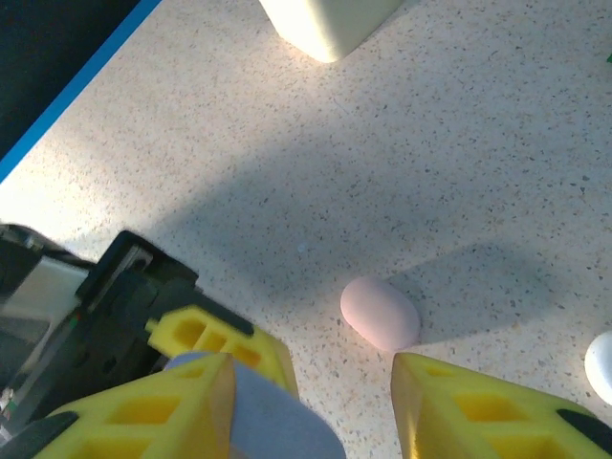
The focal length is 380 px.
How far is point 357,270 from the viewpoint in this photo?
302 mm

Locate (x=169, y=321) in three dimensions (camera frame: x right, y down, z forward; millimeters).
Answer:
(-51, 33, 139)

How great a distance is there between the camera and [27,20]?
0.518 meters

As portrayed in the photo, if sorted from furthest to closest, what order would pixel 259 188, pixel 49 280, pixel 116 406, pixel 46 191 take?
pixel 46 191 > pixel 259 188 > pixel 49 280 > pixel 116 406

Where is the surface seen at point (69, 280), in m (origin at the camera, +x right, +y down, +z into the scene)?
(-0.095, 0.019, 0.148)

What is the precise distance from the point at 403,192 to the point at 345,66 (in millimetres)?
160

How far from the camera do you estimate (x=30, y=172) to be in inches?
20.53

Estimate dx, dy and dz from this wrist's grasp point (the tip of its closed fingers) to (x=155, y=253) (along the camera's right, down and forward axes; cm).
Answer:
(-7.0, -2.5, 7.4)

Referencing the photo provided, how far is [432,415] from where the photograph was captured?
0.214 feet

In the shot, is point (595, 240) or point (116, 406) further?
point (595, 240)

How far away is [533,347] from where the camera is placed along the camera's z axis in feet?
0.791

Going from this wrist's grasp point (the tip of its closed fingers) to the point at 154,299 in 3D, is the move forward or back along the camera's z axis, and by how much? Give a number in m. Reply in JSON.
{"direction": "forward", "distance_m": 0.050}

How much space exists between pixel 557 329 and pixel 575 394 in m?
0.039

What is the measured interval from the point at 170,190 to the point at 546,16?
1.292ft

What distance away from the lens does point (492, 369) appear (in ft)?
0.803

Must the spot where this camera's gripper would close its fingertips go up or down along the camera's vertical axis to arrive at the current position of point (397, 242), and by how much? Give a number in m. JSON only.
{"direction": "up", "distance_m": 0.027}

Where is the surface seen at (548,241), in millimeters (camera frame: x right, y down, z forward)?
(169, 6, 259)

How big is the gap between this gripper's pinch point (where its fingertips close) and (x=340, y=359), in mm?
200

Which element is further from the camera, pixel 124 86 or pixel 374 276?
pixel 124 86

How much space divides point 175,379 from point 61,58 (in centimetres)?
67.5

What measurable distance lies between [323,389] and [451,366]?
0.713 feet

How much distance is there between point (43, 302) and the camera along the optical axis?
0.137 meters

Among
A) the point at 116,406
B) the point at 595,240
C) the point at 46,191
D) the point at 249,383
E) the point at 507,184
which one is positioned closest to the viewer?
the point at 116,406

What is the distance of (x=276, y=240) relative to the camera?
339mm

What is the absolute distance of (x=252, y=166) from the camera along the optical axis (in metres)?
0.379

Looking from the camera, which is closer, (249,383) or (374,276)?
(249,383)

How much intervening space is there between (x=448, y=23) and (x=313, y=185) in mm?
204
